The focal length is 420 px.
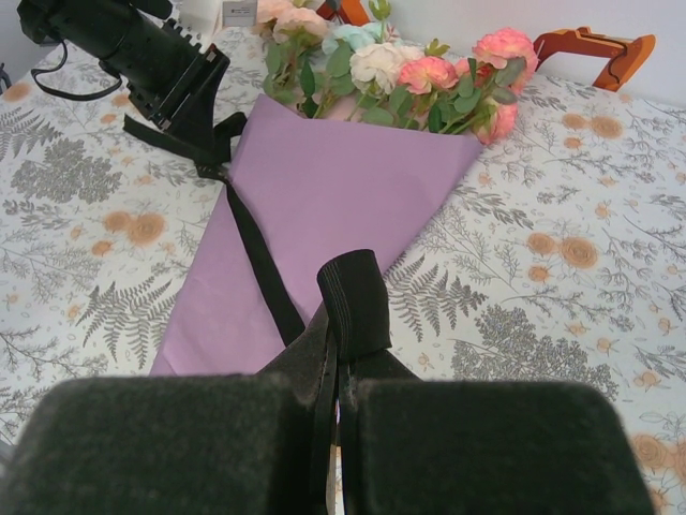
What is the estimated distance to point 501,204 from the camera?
1.650 ft

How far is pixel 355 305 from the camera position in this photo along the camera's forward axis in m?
0.11

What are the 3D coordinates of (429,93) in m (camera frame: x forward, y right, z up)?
(0.529, 0.106, 0.204)

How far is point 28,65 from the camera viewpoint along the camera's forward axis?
72.3 cm

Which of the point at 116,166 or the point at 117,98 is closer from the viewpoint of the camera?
the point at 116,166

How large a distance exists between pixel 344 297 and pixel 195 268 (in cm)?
37.5

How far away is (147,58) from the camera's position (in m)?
0.38

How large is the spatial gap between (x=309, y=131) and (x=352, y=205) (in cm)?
11.7

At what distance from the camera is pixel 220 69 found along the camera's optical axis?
0.43 metres

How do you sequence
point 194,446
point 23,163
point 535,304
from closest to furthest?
point 194,446, point 535,304, point 23,163

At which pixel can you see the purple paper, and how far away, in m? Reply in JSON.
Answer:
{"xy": [354, 182], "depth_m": 0.491}

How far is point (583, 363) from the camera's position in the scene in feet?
1.35

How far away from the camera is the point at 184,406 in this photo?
0.03 meters

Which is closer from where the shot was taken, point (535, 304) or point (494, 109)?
point (535, 304)

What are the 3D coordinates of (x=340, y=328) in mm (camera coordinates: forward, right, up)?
(105, -1, -18)

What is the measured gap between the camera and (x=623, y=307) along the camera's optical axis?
436 millimetres

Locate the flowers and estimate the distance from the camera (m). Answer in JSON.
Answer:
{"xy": [413, 70], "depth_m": 0.531}

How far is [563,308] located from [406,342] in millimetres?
169

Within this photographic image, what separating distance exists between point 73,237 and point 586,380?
59.4cm
